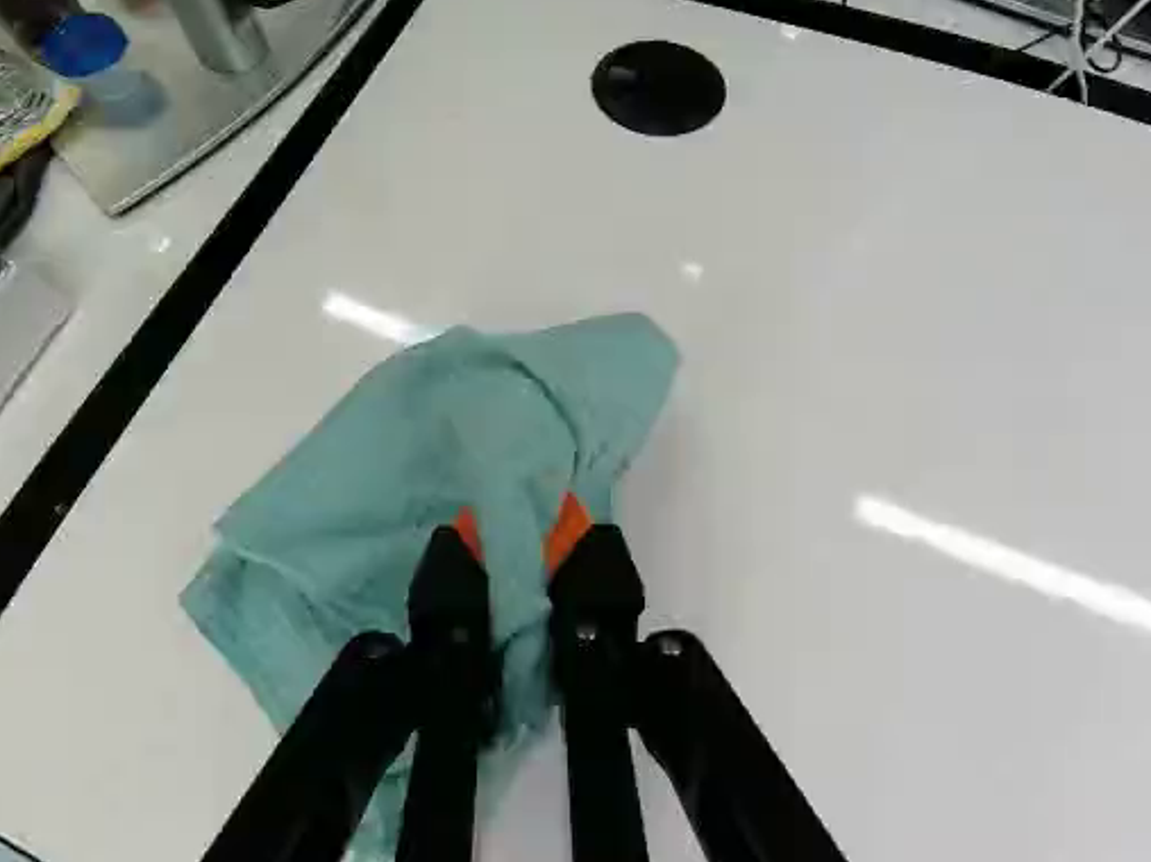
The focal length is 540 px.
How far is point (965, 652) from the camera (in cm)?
23.4
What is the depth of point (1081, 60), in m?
0.355
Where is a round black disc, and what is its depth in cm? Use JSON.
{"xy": [657, 89], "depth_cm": 36.0}
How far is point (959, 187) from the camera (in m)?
0.330
